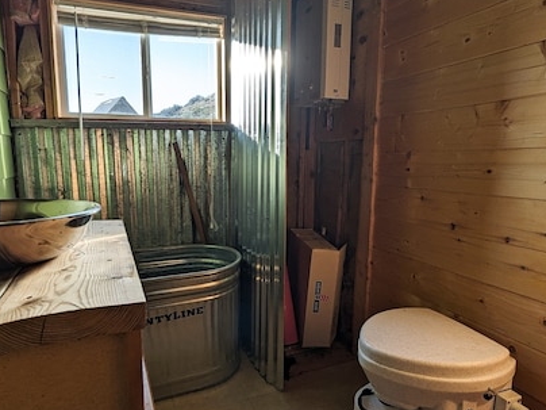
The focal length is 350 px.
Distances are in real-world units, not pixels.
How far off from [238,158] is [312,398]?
1396 mm

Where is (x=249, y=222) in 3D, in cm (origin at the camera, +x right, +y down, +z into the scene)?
(-15, 10, 207)

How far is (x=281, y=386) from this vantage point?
71.0 inches

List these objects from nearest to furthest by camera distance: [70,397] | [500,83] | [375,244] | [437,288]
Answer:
[70,397] → [500,83] → [437,288] → [375,244]

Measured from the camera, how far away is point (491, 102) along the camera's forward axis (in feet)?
4.60

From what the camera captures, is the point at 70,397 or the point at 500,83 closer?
the point at 70,397

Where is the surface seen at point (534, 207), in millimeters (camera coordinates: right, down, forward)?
(904, 9, 1289)

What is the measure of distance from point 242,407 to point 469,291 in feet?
3.80

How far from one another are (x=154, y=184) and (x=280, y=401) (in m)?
1.40

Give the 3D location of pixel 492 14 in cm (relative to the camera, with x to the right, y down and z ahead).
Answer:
(82, -72, 138)

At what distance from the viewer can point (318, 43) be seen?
2028 millimetres

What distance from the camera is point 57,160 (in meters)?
1.90

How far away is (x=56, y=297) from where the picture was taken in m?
0.50

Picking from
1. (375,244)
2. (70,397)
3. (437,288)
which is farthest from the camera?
(375,244)

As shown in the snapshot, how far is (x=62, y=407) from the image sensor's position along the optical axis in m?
0.49

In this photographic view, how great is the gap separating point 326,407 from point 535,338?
929 mm

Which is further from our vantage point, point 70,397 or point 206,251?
point 206,251

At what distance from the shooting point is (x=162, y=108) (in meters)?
2.17

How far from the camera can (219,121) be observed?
90.2 inches

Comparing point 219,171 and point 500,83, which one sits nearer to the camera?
point 500,83

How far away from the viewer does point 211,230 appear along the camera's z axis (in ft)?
7.53

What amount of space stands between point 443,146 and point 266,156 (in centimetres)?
81

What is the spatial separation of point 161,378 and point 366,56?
6.66 ft
